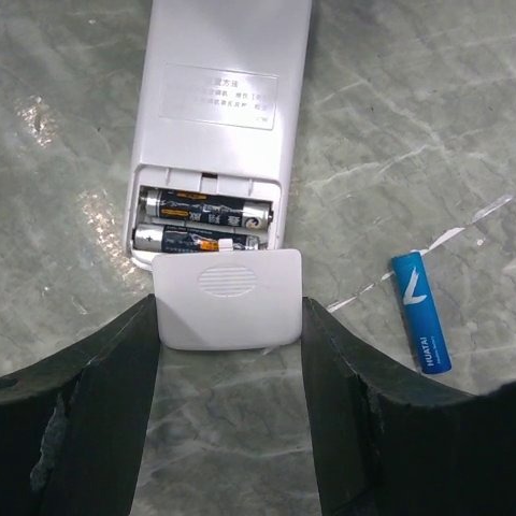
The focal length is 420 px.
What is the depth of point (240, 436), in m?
0.15
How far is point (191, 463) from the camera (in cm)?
15.4
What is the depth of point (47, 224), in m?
0.16
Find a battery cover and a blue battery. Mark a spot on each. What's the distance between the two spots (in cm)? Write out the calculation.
Battery cover: at (226, 300), depth: about 14.1 cm
Blue battery: at (410, 269), depth: about 14.6 cm
Offset in the image plane: about 6.4 cm
Depth offset = 14.6 - 14.1 = 0.5 cm
Total distance = sqrt(offset in the image plane^2 + depth offset^2) = sqrt(6.4^2 + 0.5^2) = 6.4 cm
